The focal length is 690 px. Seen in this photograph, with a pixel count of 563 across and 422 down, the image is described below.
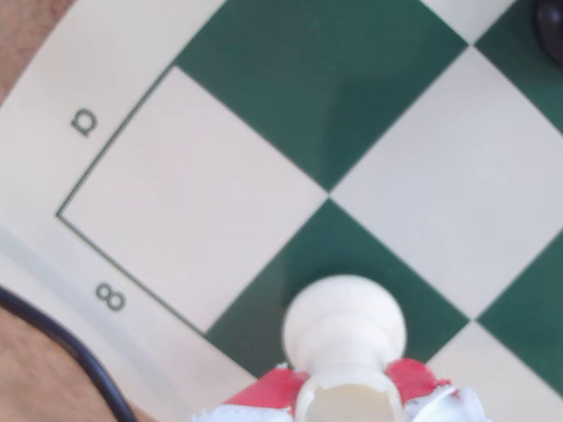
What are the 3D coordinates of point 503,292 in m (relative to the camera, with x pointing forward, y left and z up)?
(0.123, -0.041, -0.015)

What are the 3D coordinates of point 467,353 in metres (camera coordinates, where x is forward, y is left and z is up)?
(0.127, -0.036, -0.028)

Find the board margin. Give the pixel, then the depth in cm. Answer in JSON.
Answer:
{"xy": [21, 172], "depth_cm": 12.3}

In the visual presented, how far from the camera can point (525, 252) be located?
12.1 cm

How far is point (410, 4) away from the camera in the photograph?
11.1 cm

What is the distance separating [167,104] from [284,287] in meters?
0.040

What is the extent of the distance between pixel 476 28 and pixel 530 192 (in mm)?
31

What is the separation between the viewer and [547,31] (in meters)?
0.107

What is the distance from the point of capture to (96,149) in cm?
12.1

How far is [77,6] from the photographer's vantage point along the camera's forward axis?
0.375 feet

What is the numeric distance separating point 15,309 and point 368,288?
0.220ft

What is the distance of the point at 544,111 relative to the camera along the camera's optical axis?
114 mm

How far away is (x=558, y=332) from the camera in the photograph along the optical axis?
125 mm

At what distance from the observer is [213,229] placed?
12.4 cm

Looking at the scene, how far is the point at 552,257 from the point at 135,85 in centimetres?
8.3
